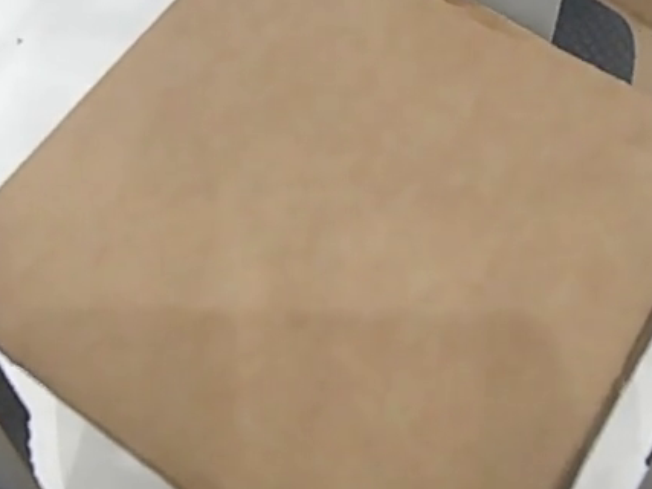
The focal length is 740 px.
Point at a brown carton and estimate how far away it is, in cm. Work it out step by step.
Position in the image: (348, 252)
Edges: (165, 14), (628, 370)
Size in pixels = sqrt((628 - 165)**2 + (370 - 14)**2) = 584 px
Physical size ~ 8.2 cm
Distance = focal length * physical size / size in pixels = 740 * 8.2 / 584 = 10.4 cm
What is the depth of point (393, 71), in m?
0.107
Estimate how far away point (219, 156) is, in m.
0.101
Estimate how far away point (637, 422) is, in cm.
16.4
